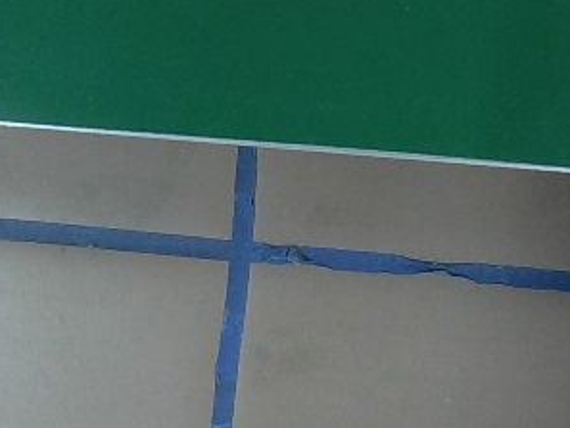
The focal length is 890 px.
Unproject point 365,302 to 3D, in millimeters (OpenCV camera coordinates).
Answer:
(38, 42, 425)

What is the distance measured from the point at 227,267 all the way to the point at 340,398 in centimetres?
8.3

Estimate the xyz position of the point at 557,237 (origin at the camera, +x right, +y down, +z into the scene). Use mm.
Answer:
(128, 11, 429)

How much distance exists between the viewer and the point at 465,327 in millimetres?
429

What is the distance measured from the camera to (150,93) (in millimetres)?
341

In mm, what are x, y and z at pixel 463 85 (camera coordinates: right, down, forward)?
(68, -49, 349)

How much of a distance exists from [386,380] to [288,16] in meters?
0.18

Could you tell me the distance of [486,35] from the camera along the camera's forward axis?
348 millimetres

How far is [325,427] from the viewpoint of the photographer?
429mm

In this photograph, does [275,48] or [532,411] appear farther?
[532,411]

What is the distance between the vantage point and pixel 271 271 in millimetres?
422

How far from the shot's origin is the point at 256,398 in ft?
1.40

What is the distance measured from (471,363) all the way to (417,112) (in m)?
0.14

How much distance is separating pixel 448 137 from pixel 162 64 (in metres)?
0.11

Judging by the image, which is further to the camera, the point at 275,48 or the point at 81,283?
the point at 81,283

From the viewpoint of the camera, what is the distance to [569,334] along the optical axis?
1.419 ft

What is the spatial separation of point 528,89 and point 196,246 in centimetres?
16.4

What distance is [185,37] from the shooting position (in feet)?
1.12

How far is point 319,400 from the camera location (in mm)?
428

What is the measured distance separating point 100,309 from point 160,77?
131 mm

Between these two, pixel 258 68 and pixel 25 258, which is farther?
pixel 25 258
